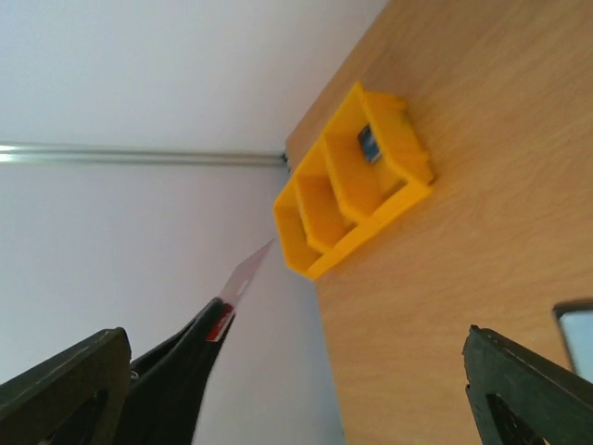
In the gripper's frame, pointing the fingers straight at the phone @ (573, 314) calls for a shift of 25.8 cm right and 15.4 cm down.
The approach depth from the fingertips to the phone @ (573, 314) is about 19.5 cm.
